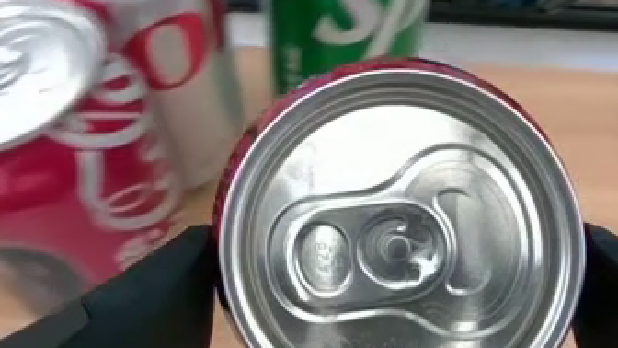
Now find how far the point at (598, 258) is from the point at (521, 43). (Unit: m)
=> That's roughly 0.481 m.
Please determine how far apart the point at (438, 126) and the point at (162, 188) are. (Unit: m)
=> Approximately 0.105 m.
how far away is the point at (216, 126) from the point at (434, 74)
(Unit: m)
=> Best guess: 0.161 m.
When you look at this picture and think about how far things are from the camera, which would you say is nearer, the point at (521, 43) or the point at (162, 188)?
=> Closer: the point at (162, 188)
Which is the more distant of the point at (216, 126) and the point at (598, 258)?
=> The point at (216, 126).
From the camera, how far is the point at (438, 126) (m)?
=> 0.092 m or so.
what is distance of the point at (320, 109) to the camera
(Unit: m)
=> Close to 0.092 m.
